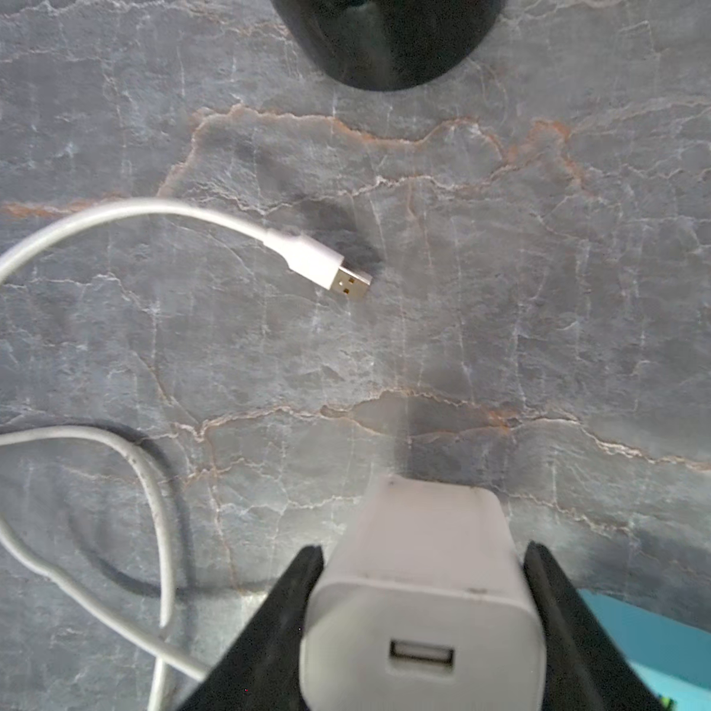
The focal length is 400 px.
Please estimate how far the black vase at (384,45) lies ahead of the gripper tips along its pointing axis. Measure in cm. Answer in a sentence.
Projected onto the approach axis, the distance from the fingertips to the black vase at (384,45) comes to 9.6 centimetres.

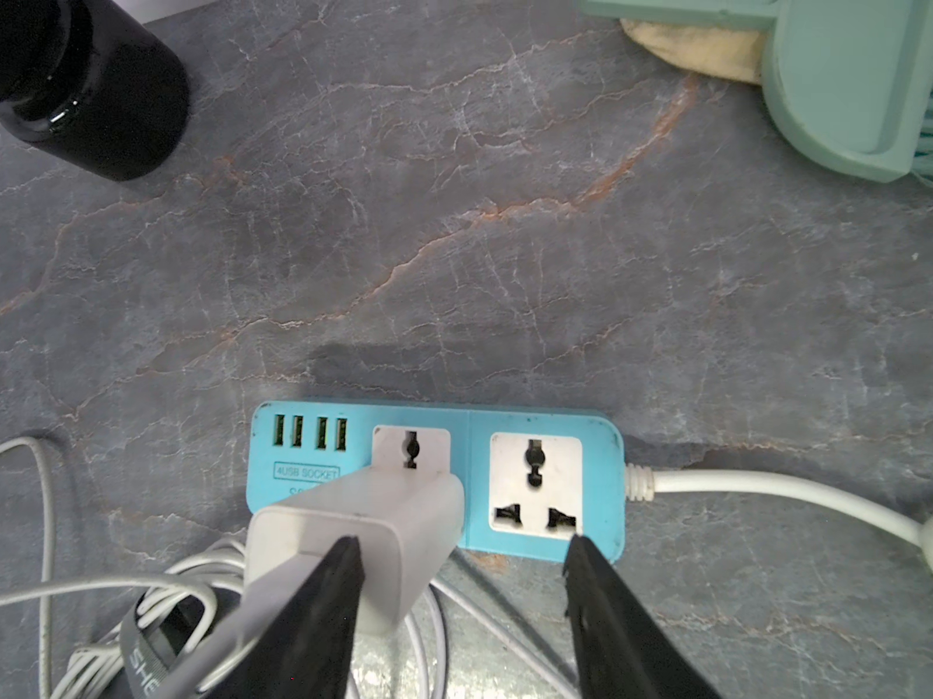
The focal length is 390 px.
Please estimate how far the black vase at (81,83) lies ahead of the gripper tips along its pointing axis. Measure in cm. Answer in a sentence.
Projected onto the approach axis, the distance from the fingertips to the black vase at (81,83) comes to 17.7 centimetres.

